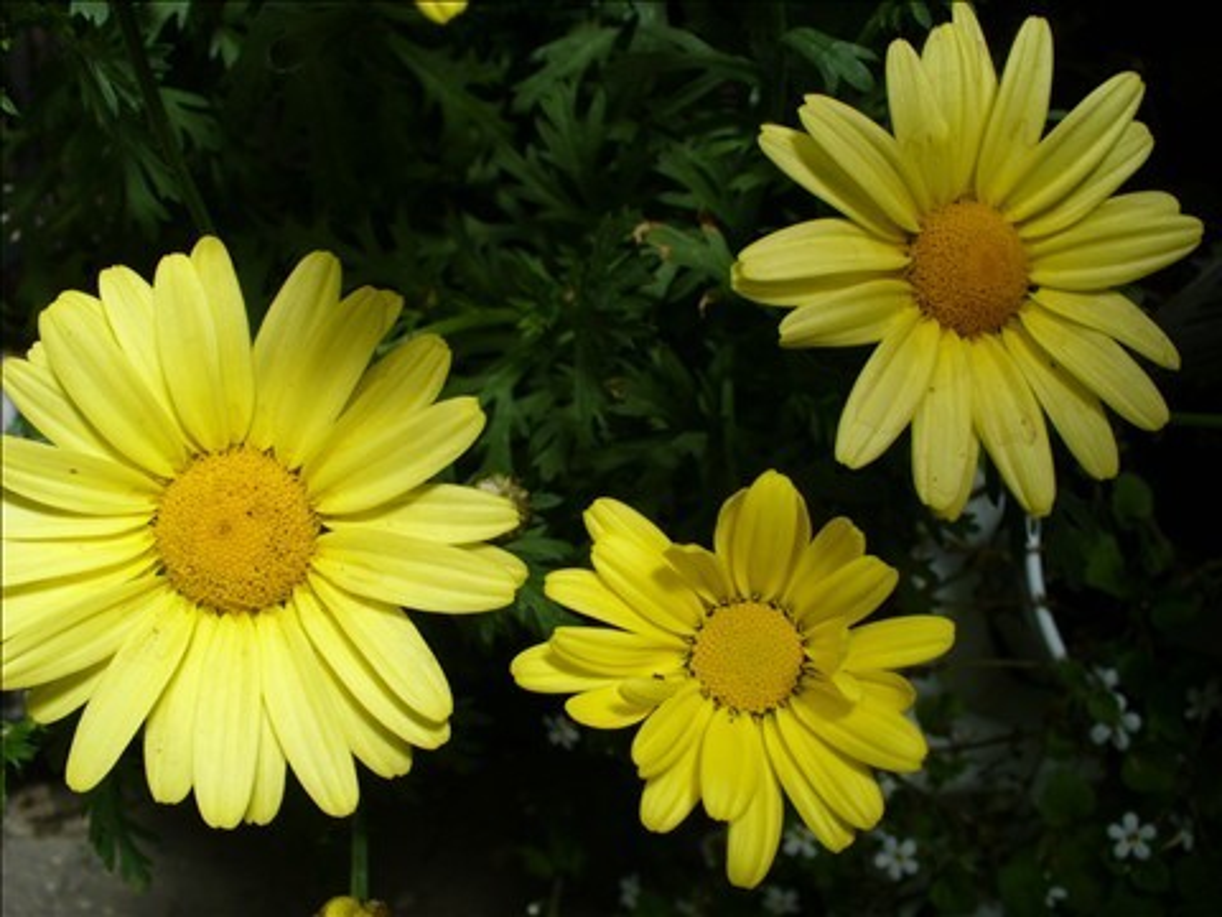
Find the depth of the textured disc floret at <235, 531>. Round it. Reply in plain English. The distance from the camera to the textured disc floret at <235, 531> comes out to 23 cm.
Can you measure the yellow daisy flower at <742, 671> to the elongated yellow petal at <227, 722>? Round it. Reply in plain English. In the real scene, the yellow daisy flower at <742, 671> and the elongated yellow petal at <227, 722> are separated by 6 cm, point to point.
Which one is farther, camera-wise: point <1141, 767> or the yellow daisy flower at <742, 671>? Reply in plain English. Between point <1141, 767> and the yellow daisy flower at <742, 671>, the one lying at greater depth is point <1141, 767>.
Compare the depth of point <1192, 640> and point <767, 732>; which is closer to the camera? Reply in plain English. Of point <1192, 640> and point <767, 732>, the shallower in depth is point <767, 732>.
How far away does the elongated yellow petal at <227, 722> sit from the point where this was shot? Round it. Reply in plain English. The elongated yellow petal at <227, 722> is at a depth of 23 cm.
depth of point <810, 248>
Round it. Reply in plain English. Point <810, 248> has a depth from the camera of 23 cm.
